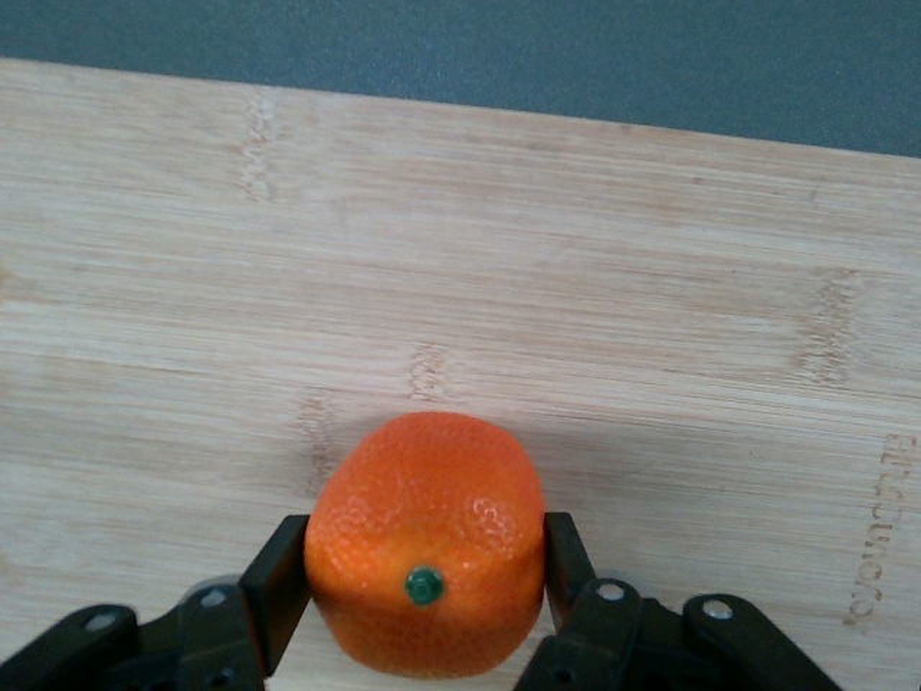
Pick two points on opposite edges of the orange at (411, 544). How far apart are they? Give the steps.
Actual span ≈ 5.8 cm
Edges: (305, 544), (543, 544)
Span in pixels = 543 - 305 = 238 px
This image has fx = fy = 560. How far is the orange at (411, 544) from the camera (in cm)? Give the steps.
Distance = focal length * actual span / span in pixels = 560 * 5.8 / 238 = 13.6 cm
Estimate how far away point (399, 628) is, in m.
0.125
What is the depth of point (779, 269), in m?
0.171
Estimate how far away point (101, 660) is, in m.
0.097
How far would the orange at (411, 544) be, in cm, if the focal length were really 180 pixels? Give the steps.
Distance = focal length * actual span / span in pixels = 180 * 5.8 / 238 = 4.4 cm
